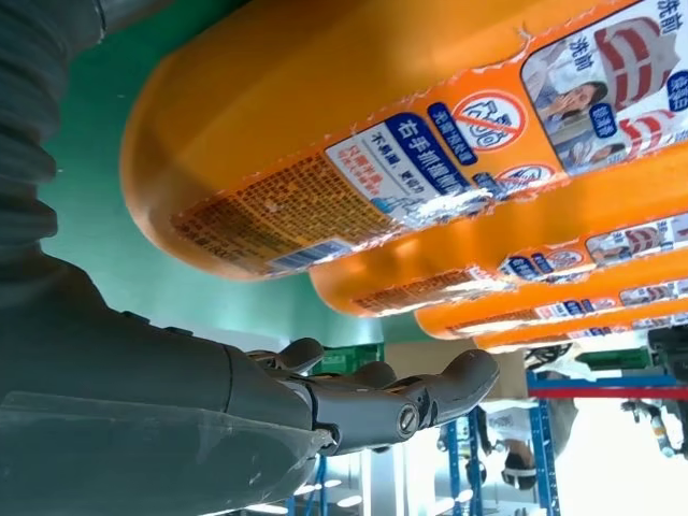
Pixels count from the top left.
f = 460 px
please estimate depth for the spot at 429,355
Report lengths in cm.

It's 86.3 cm away.

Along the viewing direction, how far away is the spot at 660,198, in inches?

The camera is 6.1 in from the spot at 660,198.

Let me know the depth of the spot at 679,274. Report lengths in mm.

That's 234 mm.

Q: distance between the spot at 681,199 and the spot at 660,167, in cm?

They're about 1.5 cm apart.

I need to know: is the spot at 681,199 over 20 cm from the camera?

no

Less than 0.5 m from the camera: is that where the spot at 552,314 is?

yes

